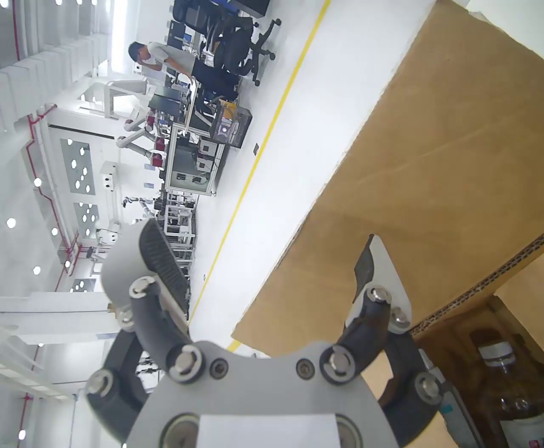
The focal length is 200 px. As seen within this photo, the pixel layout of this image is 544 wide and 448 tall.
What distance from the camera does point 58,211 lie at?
16.399 ft

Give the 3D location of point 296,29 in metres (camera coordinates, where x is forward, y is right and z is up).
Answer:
(1.764, 0.290, 1.810)

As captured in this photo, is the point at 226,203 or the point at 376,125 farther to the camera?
the point at 226,203

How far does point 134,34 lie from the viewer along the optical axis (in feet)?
14.95

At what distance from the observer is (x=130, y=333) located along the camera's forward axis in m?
0.08

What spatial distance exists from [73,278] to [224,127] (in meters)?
6.05

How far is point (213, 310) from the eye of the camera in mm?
3164

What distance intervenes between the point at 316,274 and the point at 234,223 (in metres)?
2.54

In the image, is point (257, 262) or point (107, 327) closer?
point (257, 262)

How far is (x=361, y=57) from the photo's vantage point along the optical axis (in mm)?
1138

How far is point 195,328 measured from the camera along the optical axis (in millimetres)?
4123

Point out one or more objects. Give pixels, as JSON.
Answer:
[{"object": "bottle", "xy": [494, 353]}]

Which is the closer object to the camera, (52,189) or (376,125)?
(376,125)

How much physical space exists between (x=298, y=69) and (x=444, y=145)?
2068mm

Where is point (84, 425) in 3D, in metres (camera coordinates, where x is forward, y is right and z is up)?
(4.104, -4.232, -4.694)

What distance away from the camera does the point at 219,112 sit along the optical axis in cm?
240.8

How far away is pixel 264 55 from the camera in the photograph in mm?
2305

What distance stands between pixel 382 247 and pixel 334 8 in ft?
6.78
